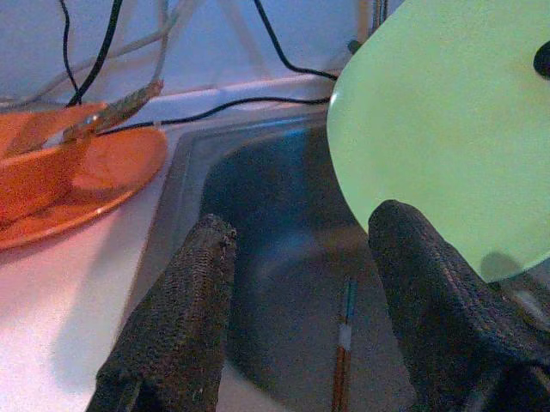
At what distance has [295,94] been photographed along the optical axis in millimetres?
478

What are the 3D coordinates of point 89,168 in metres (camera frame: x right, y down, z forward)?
(-0.178, -0.037, 0.329)

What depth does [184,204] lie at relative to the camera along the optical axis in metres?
0.298

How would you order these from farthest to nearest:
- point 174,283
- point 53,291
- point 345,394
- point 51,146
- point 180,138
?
point 180,138
point 345,394
point 51,146
point 53,291
point 174,283

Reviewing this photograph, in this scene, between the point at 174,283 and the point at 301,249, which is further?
the point at 301,249

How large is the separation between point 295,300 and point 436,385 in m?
0.359

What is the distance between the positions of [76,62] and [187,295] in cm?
45.3

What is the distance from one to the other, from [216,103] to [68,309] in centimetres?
34.2

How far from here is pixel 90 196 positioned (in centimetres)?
30.8

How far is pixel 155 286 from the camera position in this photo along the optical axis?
7.1 centimetres

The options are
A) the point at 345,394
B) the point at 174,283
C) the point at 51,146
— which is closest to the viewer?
the point at 174,283

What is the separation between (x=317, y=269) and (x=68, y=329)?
310mm

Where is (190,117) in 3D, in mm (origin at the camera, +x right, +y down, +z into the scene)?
(-119, -123, 474)

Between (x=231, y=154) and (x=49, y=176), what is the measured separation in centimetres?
17.6

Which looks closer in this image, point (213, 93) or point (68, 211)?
point (68, 211)

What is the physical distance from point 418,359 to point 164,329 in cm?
5.1

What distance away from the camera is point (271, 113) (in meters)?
0.467

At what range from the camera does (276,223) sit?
0.449 m

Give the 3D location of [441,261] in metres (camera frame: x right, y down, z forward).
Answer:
(0.033, 0.011, 0.071)

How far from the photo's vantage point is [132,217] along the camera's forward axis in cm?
28.8

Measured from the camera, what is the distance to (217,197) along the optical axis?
34.7cm

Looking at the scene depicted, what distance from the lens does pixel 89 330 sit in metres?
0.189

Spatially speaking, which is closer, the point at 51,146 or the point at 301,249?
the point at 51,146
